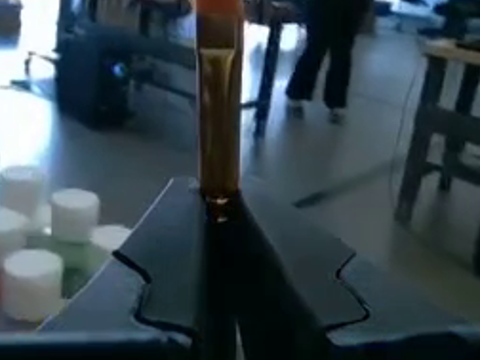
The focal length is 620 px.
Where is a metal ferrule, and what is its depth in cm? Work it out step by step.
Pixel: (218, 189)
Edge pixels: (219, 18), (219, 202)
Apparent size = 202 - 18 = 184 px
Physical size ≈ 2.9 cm
Distance from the camera = focal length × physical size / apparent size = 620 × 2.9 / 184 = 9.8 cm
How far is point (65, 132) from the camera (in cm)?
351.9
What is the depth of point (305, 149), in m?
3.65
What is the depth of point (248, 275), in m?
0.09
